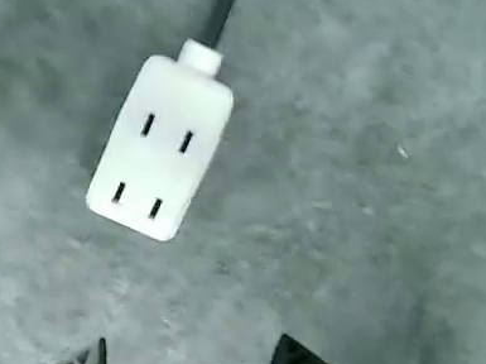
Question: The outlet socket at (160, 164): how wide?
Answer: 3.0 cm

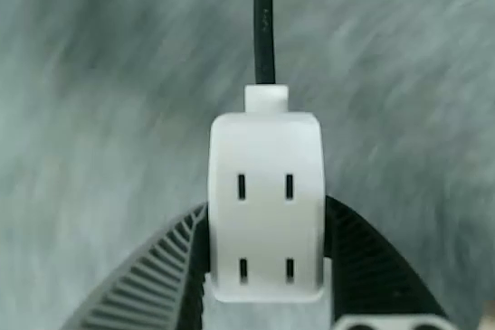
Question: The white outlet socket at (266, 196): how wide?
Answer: 3.1 cm

